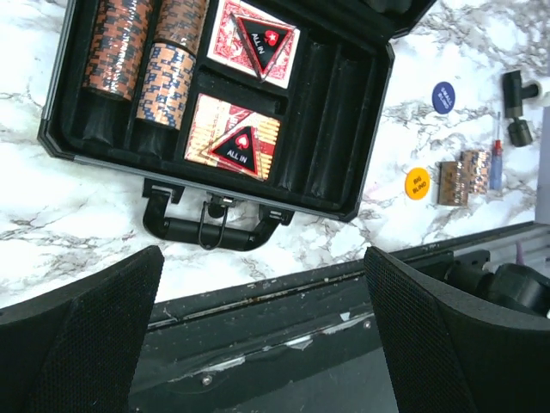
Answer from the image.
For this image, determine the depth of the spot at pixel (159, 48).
11.4 in, roughly.
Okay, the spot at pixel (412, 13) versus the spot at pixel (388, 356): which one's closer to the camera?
Pretty sure it's the spot at pixel (388, 356).
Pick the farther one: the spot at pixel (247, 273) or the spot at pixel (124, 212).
The farther one is the spot at pixel (247, 273).
